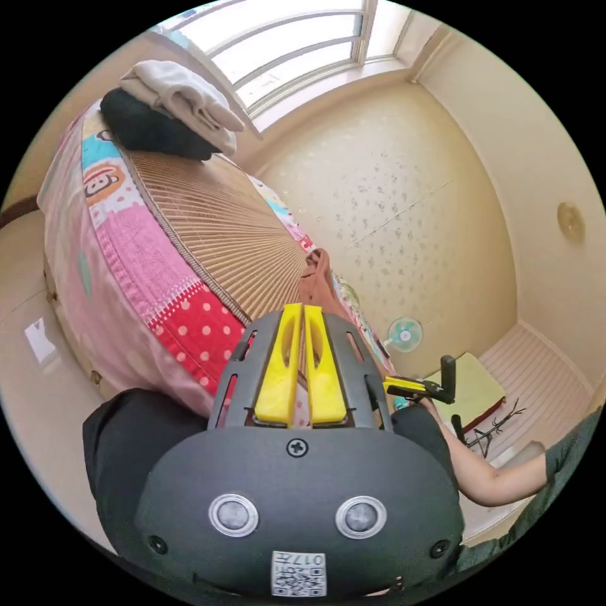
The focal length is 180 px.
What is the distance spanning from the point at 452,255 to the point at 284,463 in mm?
2622

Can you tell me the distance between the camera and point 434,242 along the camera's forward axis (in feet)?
5.638

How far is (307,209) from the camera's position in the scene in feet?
5.615

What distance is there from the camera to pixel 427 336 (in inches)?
84.12

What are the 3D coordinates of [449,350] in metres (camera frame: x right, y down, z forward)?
(2.246, 0.647, 2.180)

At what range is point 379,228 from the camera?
175.4 centimetres

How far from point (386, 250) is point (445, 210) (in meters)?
0.965

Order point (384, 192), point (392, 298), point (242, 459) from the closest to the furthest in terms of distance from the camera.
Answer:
point (242, 459), point (384, 192), point (392, 298)

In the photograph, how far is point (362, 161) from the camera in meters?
1.403

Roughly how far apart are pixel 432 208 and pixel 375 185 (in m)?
0.745

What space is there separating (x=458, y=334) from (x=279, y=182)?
313.4cm

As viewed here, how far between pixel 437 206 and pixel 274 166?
1.863 meters

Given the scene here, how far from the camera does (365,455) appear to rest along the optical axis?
0.140 ft

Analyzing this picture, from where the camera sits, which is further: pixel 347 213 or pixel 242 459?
pixel 347 213

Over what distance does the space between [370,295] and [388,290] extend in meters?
0.229

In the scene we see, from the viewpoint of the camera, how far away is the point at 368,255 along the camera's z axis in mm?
1889

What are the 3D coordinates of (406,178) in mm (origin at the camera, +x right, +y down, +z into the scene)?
(1098, -1408, 1438)

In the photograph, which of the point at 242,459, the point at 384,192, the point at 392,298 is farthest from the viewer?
the point at 392,298

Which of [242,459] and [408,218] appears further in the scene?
[408,218]

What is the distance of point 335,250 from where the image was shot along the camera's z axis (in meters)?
1.891

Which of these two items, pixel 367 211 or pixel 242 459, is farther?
pixel 367 211

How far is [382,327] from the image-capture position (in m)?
2.165

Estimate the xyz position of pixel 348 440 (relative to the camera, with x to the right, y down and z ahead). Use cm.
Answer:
(1.4, 4.2, 4.7)
